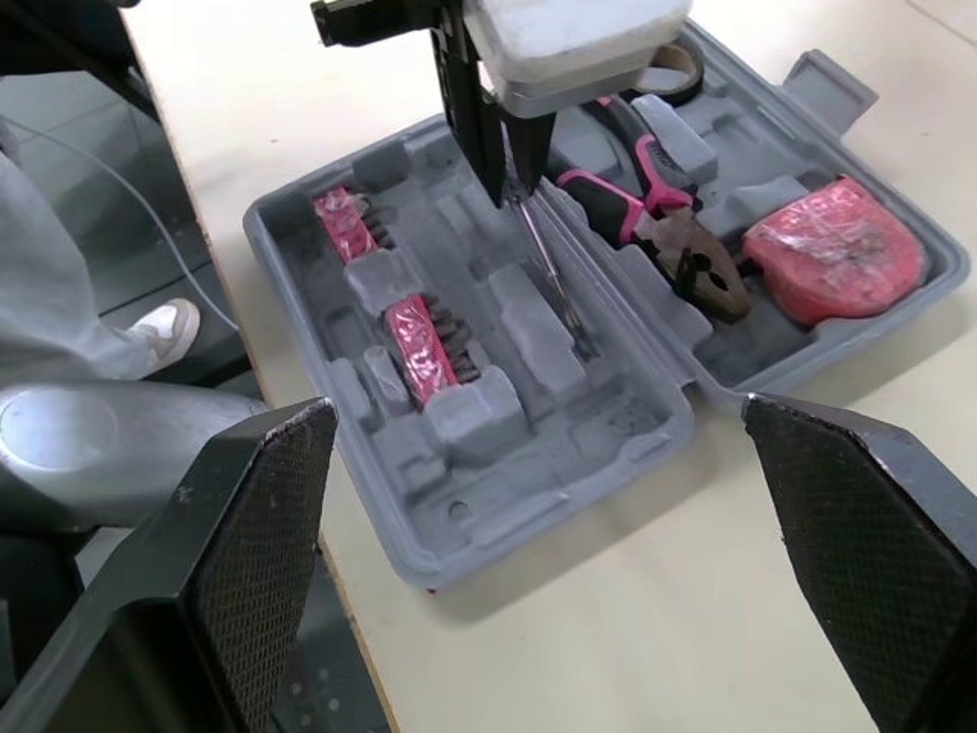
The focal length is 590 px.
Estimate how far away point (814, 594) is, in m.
0.082
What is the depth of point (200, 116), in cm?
35.0
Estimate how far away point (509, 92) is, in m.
0.142
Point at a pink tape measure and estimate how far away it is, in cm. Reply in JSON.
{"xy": [832, 252], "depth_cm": 22.9}
